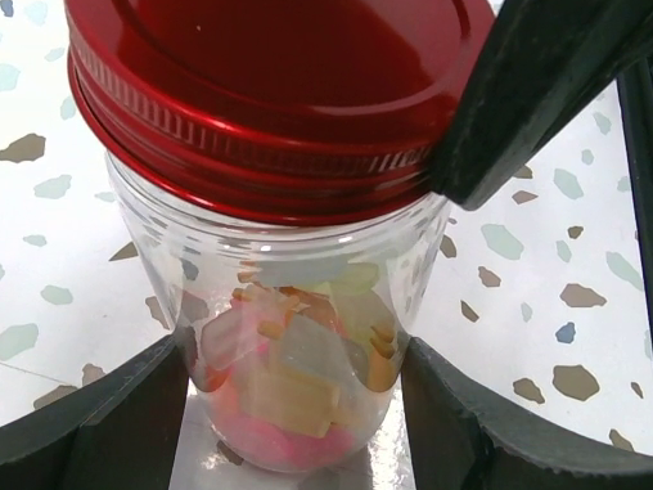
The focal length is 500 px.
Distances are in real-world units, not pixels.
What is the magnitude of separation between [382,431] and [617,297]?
12.6 centimetres

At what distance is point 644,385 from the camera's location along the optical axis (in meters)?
0.20

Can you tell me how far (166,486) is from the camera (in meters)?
0.12

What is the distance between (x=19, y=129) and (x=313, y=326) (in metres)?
0.19

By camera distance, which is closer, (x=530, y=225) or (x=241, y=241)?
(x=241, y=241)

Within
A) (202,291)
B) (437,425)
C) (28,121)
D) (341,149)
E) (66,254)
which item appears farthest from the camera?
(28,121)

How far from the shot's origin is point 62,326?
6.73 inches

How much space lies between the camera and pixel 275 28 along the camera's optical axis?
0.07 meters

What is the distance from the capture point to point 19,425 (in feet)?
0.26

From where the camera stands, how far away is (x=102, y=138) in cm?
6.6

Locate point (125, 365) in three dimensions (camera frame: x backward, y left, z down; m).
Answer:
(-0.114, 0.047, 0.028)

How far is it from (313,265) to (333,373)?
0.04 metres

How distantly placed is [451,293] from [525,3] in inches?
6.50

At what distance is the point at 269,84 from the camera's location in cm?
6.0

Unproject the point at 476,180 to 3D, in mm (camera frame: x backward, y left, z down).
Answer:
(-65, -19, -8)

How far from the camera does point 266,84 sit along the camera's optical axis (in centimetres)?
6.0

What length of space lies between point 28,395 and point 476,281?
0.17 meters

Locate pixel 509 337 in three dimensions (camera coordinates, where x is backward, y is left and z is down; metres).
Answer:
(-0.198, -0.073, 0.037)

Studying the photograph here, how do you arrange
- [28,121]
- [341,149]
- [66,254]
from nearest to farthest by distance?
1. [341,149]
2. [66,254]
3. [28,121]

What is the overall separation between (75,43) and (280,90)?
0.03 m

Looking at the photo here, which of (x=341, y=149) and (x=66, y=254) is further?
(x=66, y=254)

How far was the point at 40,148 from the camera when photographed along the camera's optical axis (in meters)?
0.21

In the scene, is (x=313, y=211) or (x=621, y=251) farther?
(x=621, y=251)
